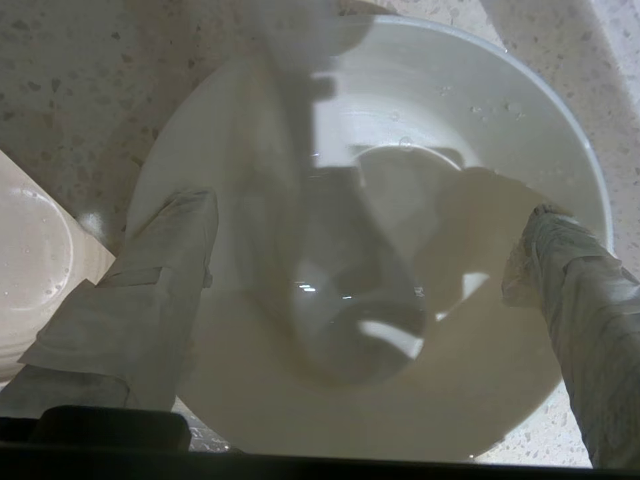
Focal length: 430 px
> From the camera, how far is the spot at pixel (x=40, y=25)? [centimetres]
Roughly 12.9 centimetres.
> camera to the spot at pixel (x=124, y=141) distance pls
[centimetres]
Roughly 14.1 centimetres.
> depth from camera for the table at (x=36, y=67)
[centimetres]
Roughly 13.1 centimetres.
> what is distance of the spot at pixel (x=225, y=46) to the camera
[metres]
Roughly 0.141 metres.
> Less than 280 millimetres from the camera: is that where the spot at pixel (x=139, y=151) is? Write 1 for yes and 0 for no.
1
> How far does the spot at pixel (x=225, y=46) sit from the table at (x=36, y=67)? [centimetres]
Roughly 5.7 centimetres.
